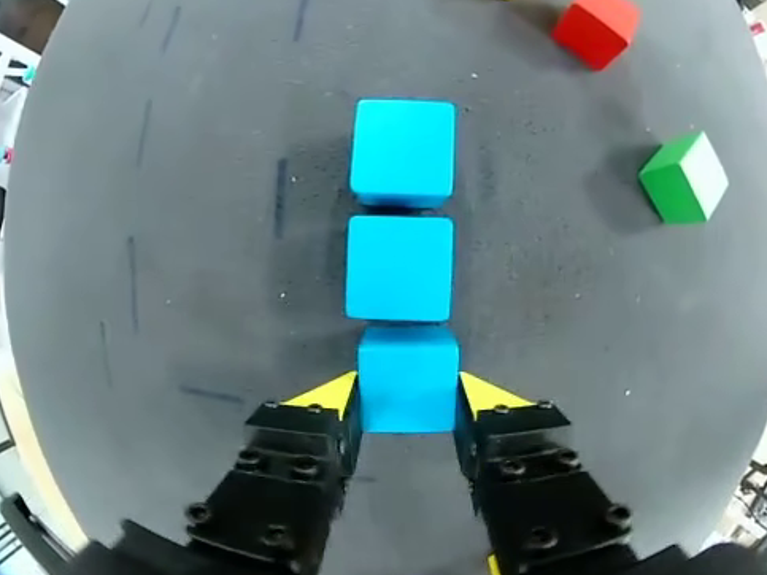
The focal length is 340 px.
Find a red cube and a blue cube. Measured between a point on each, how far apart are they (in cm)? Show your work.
Red cube: pixel (599, 24), depth ≈ 10.0 cm
Blue cube: pixel (404, 138), depth ≈ 9.5 cm
Difference across the image ≈ 10.3 cm
Depth difference = 10.0 - 9.5 = 0.5 cm
Total distance = √(difference across the image² + depth difference²) = √(10.3² + 0.5²) = 10.3 cm
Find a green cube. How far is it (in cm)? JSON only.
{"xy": [683, 178], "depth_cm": 10.0}
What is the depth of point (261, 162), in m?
0.12
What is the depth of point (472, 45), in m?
0.13
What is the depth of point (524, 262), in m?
0.13
